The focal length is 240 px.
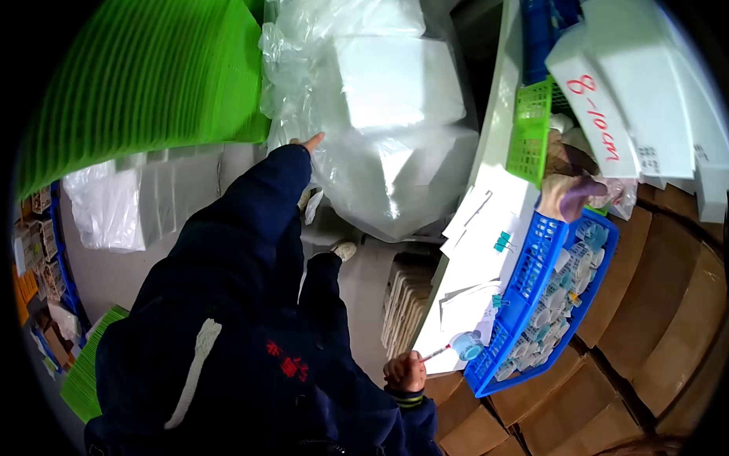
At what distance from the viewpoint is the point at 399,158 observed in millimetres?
500

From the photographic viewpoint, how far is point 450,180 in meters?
0.579

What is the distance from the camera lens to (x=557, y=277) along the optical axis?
470 mm

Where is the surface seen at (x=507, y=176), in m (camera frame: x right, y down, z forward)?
(0.281, -0.107, 0.411)

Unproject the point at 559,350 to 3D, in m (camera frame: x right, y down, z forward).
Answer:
(0.707, 0.434, 0.570)

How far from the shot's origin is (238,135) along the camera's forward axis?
1.712ft

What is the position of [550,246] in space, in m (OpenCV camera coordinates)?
(0.391, 0.031, 0.395)

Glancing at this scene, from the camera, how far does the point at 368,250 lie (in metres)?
1.204

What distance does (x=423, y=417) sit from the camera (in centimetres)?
31.9

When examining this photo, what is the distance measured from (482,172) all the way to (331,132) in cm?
37.1

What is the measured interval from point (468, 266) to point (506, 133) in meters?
0.285

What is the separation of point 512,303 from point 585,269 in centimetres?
27.9

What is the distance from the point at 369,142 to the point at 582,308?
0.849 m

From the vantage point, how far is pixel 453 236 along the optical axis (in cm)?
42.6

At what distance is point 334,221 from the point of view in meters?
1.136

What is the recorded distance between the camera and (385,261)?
1.261 m

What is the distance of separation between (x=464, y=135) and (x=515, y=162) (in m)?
0.207
